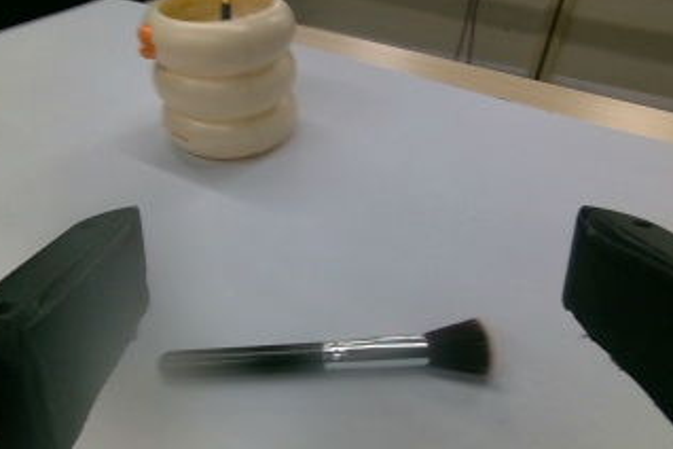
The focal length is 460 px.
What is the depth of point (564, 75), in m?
1.41
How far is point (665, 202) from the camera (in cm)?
29.4
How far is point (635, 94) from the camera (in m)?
1.32
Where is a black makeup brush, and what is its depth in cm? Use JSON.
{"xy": [329, 352], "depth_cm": 20.4}
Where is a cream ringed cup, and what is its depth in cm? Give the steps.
Pixel: (223, 68)
Endpoints: (156, 80), (293, 35)
Apparent size = √((293 - 156)² + (80 - 35)²) = 144 px
True size ≈ 9.6 cm
Depth = focal length × true size / apparent size = 460 × 9.6 / 144 = 30.7 cm
